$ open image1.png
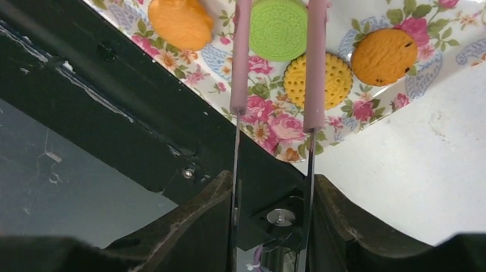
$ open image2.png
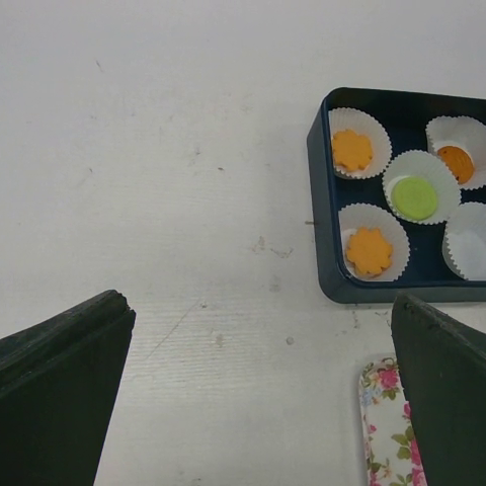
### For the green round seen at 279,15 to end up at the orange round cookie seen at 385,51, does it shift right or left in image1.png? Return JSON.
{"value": "right"}

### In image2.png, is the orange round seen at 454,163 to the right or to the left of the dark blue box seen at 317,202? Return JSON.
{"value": "right"}

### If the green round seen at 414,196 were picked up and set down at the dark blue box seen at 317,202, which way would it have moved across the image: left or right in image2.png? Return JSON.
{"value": "left"}

